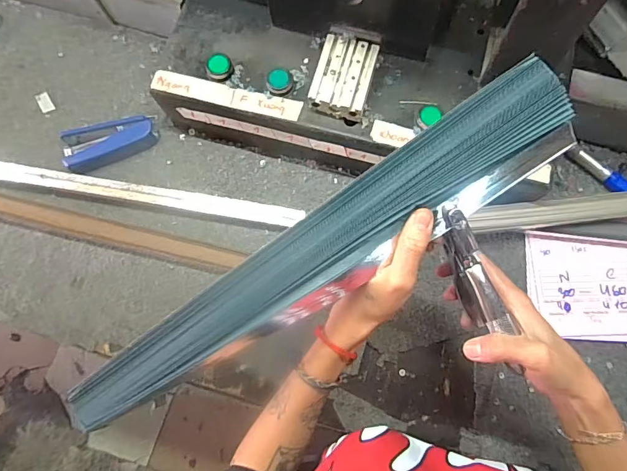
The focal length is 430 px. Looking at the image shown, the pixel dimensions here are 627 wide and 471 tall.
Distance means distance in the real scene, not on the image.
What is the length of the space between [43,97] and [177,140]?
7.35 inches

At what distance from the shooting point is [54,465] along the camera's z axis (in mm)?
1317

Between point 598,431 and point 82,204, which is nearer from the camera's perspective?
point 598,431

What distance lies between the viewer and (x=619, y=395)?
17.90 inches

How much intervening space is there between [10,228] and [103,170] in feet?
0.411

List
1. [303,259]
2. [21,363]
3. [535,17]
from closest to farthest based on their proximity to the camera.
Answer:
[303,259] → [535,17] → [21,363]

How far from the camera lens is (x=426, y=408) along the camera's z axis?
1.541ft

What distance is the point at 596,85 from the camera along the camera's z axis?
1.517 ft

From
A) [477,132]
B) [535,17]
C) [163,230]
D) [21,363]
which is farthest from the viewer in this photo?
[21,363]

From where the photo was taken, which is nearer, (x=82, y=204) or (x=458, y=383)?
(x=458, y=383)

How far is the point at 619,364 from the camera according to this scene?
46.0 cm

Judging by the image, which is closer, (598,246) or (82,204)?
(598,246)

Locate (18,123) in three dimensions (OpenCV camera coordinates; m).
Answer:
(-0.373, -0.143, 0.585)

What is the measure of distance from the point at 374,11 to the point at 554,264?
0.355m

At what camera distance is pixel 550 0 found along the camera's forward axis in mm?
326

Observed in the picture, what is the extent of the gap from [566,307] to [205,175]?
1.513ft

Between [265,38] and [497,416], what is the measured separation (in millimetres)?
496

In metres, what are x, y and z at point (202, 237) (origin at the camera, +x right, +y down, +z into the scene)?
(-0.133, 0.003, 0.536)

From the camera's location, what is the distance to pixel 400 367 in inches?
18.95

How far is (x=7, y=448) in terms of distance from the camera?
1336 millimetres

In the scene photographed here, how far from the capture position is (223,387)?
0.496m

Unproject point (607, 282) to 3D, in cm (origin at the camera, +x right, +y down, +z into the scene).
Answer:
(34.7, 5.5, 48.2)

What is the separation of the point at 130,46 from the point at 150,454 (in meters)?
1.179
